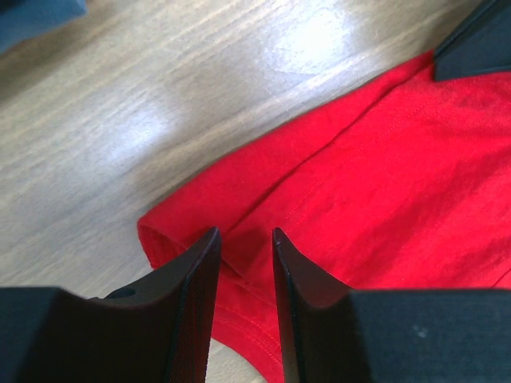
Tell me the sideways offset of the red cloth at <384, 183> relative to the end effector. Answer in inches. No need to be exact. Digits only. Use signs: + is right.
+3

